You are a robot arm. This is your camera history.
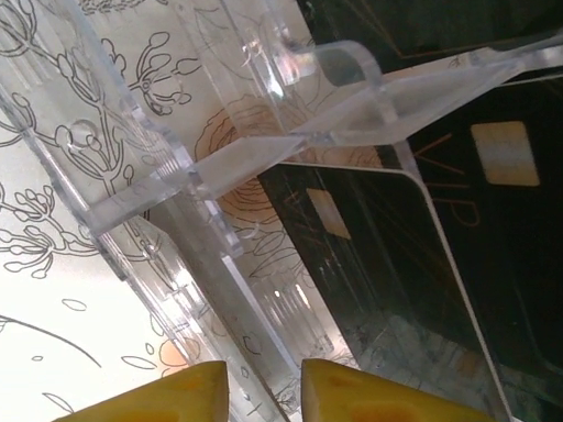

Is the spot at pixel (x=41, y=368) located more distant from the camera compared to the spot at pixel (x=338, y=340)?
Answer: No.
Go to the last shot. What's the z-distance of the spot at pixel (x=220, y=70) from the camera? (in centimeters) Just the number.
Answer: 11.9
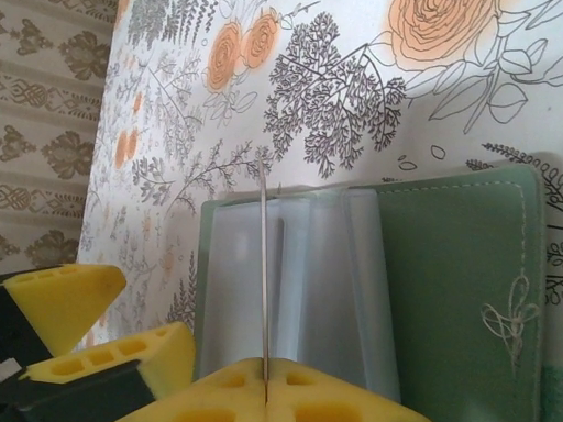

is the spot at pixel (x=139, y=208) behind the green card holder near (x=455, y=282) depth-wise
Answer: Yes.
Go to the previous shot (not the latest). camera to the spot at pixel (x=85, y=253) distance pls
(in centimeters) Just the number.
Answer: 11.8
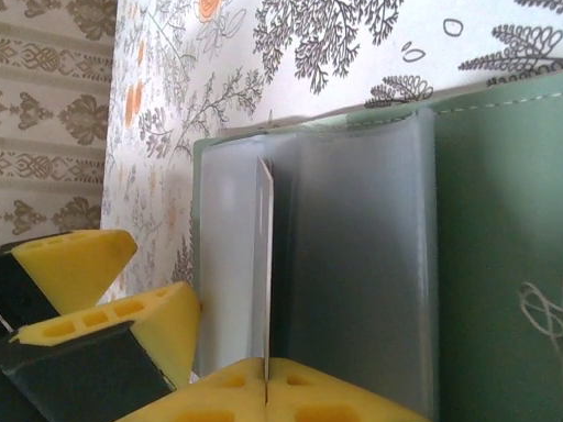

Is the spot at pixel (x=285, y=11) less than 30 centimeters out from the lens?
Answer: Yes.
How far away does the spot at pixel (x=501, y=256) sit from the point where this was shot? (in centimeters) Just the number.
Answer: 7.5
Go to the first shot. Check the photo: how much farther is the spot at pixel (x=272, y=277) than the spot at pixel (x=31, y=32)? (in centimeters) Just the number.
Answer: 3.7
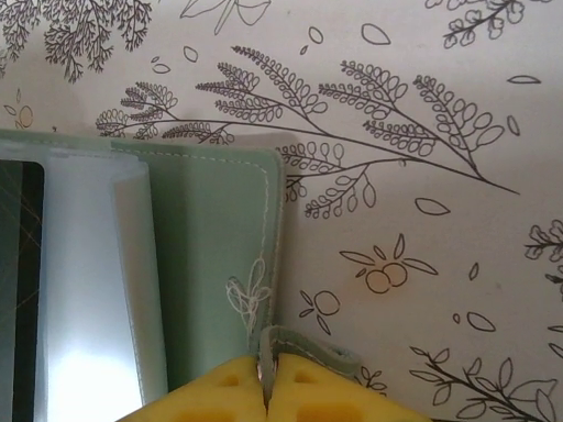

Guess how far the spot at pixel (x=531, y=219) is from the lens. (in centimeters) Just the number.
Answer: 7.8
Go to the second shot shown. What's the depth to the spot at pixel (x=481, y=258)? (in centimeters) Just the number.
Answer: 10.4
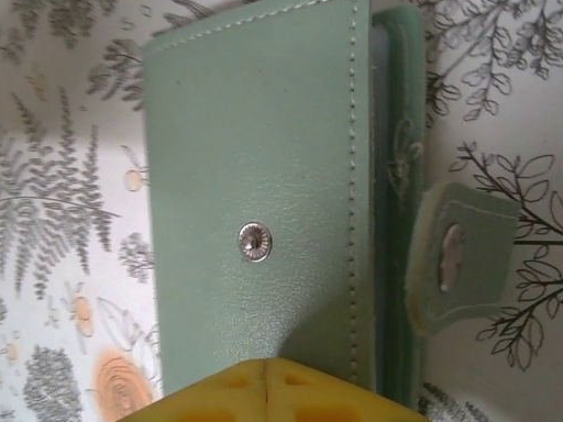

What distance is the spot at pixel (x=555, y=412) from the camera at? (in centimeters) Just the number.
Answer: 8.8
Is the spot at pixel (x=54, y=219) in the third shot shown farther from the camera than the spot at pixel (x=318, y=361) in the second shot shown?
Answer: Yes.
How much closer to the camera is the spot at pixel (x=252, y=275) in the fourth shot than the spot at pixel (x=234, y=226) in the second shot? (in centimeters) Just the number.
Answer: 6.9
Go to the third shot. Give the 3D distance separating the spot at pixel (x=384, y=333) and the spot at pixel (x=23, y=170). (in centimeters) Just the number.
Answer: 59.1
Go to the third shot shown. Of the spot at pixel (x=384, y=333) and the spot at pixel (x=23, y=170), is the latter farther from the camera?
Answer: Yes.
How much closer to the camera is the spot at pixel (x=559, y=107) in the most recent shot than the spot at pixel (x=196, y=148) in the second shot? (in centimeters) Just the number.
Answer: 17.8
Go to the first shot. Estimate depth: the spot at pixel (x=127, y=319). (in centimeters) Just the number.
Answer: 12.7
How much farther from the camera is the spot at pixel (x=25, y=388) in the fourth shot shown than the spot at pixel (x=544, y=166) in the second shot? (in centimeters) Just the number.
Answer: 2.5
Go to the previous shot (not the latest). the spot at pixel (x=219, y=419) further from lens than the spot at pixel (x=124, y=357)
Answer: No.
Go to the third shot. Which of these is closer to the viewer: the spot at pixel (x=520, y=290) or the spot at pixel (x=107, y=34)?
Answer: spot at pixel (x=520, y=290)
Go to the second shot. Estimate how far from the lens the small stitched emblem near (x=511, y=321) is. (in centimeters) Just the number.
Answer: 9.6
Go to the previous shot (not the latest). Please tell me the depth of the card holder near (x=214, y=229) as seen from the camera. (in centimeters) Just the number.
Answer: 10.7
